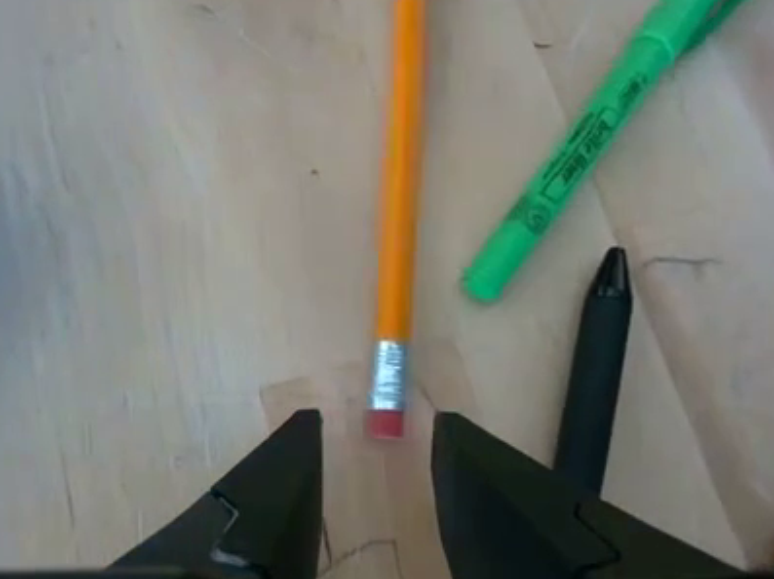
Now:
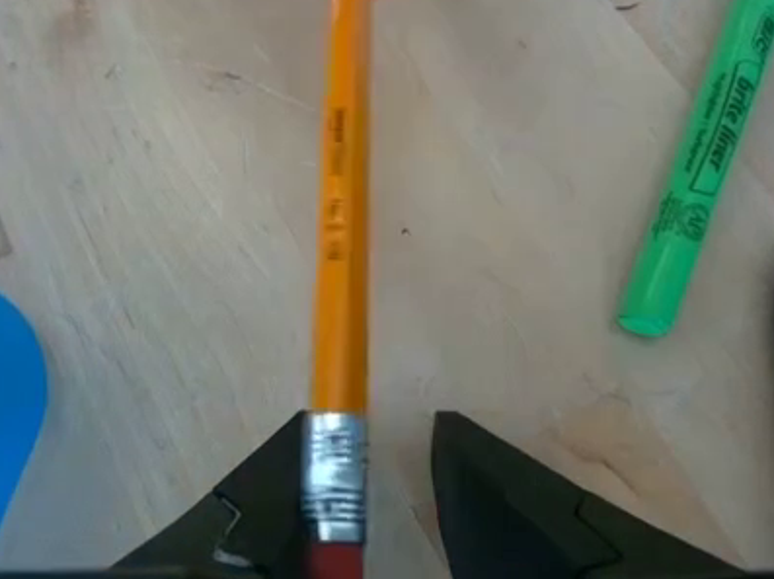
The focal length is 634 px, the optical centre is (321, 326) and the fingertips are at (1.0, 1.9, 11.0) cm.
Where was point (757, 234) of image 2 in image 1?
[587, 244]
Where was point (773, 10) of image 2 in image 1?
[640, 76]
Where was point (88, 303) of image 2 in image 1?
[33, 161]
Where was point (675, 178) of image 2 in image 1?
[534, 181]
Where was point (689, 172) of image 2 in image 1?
[544, 179]
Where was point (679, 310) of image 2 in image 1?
[508, 286]
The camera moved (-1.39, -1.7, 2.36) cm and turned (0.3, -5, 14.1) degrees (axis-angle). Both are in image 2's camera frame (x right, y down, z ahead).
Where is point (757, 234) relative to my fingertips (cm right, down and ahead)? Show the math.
Match in image 1: (587, 244)
Lens distortion: small
Corrected for the turn = (587, 244) rotated by (-0.3, 5, -14.1) degrees = (625, 172)
Disparity in x = 625 - 757 = -132 px
Pixels from centre = 625 - 321 = 304 px
Depth = (focal length × move right - pixels from centre × move ahead) / disparity = (634 × (-1.39) - 304 × 2.36) / (-132) = (-881.26 - 717.44) / (-132) = -1598.7 / (-132) = 12.1 cm
Right of the camera = (x - centre x) × depth / focal length = (757 - 321) × 12.1 / 634 = 8.3 cm
Down from the camera = (y - centre y) × depth / focal length = (234 - 326) × 12.1 / 634 = -1.8 cm
Offset = (right, down, depth) - fingertips = (8.3, -1.8, 12.1) - (1.0, 1.9, 11.0) = (7.3, -3.7, 1.1) cm
Would the fingertips close on that exact spot? no
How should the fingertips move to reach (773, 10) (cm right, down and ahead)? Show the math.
Match in image 1: (640, 76)
Lens distortion: small
Corrected for the turn = (640, 76) rotated by (-0.3, 5, -14.1) degrees = (636, -11)
Disparity in x = 636 - 773 = -137 px
Pixels from centre = 636 - 321 = 315 px
Depth = (focal length × move right - pixels from centre × move ahead) / disparity = (634 × (-1.39) - 315 × 2.36) / (-137) = (-881.26 - 743.4) / (-137) = -1624.66 / (-137) = 11.9 cm
Right of the camera = (x - centre x) × depth / focal length = (773 - 321) × 11.9 / 634 = 8.5 cm
Down from the camera = (y - centre y) × depth / focal length = (10 - 326) × 11.9 / 634 = -5.9 cm
Offset = (right, down, depth) - fingertips = (8.5, -5.9, 11.9) - (1.0, 1.9, 11.0) = (7.5, -7.8, 0.9) cm
Would the fingertips close on that exact spot? no
